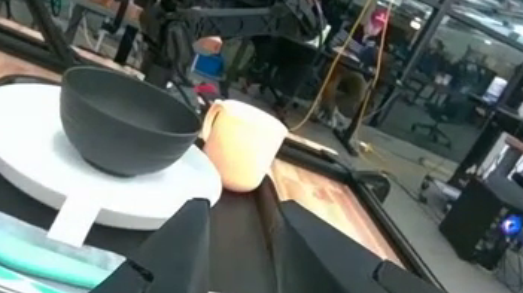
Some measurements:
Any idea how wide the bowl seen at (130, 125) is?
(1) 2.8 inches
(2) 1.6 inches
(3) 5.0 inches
3
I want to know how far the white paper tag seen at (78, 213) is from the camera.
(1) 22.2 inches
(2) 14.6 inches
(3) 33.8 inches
2
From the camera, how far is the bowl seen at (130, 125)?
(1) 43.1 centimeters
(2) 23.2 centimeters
1
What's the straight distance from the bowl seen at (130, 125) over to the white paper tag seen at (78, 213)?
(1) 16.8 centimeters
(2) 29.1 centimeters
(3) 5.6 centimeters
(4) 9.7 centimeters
4
